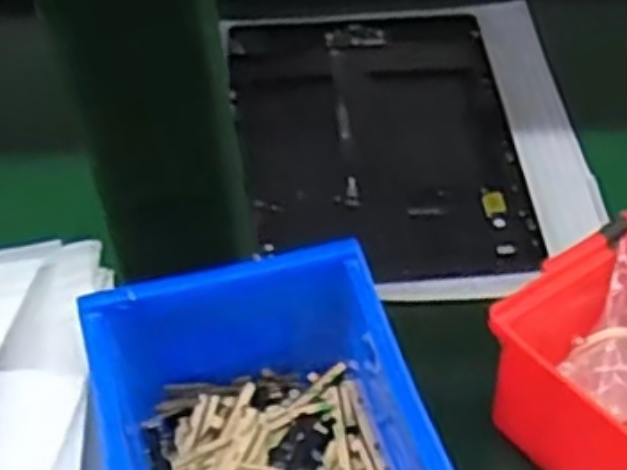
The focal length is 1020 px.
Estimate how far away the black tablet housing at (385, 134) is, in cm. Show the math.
Edges: (240, 150), (515, 150)
True span ≈ 15.3 cm
Apparent span = 515 − 240 = 275 px
Distance from the camera = focal length × true span ÷ apparent span = 1020 × 15.3 ÷ 275 = 56.7 cm
